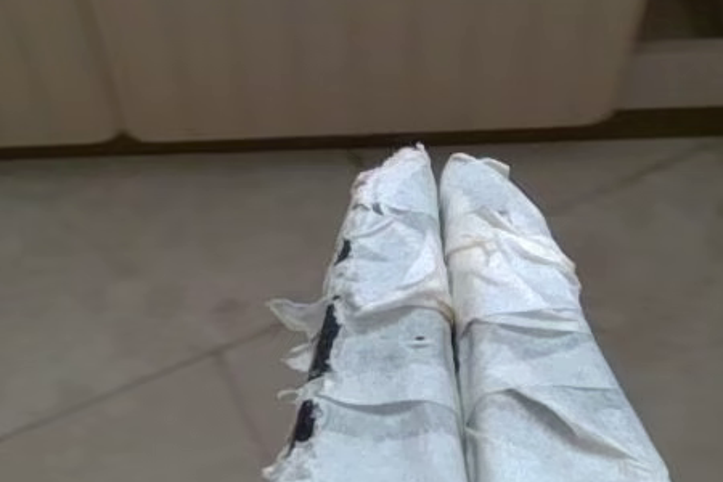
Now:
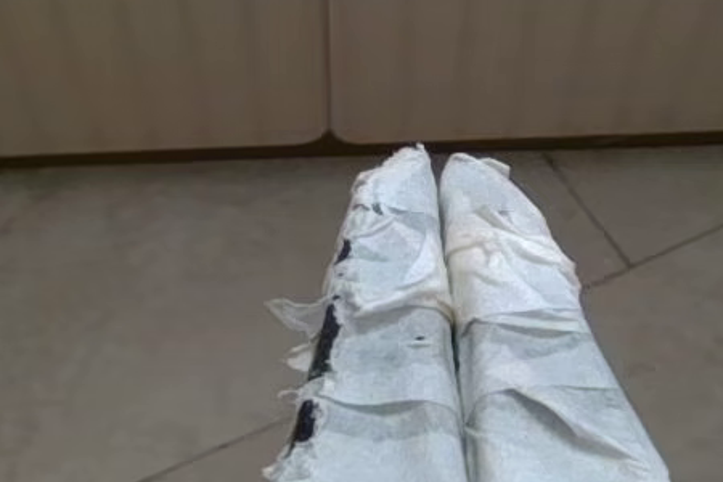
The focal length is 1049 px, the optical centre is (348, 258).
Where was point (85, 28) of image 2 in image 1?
out of view
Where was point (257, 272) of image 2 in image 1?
[53, 269]
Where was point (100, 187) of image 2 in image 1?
out of view
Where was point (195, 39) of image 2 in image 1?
out of view
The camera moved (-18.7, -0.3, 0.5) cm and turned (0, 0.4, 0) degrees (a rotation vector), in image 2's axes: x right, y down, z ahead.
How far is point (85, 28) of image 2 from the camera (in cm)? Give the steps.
In image 1: out of view, so can't triangulate
Depth ≈ 79.3 cm
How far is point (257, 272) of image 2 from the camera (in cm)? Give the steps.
In image 1: (53, 269)
Lens distortion: small
Without the rotation = (53, 269) rotated by (0, -0.4, 0) degrees = (45, 269)
Shift in x = 45 - 257 = -212 px
Pixels from centre = 45 - 348 = -303 px
Depth = (focal length * move right - pixels from centre * move ahead) / shift = (1049 * (-18.7) - (-303) * 0.5) / (-212) = (-19616.3 - (-151.5)) / (-212) = -19464.8 / (-212) = 91.8 cm
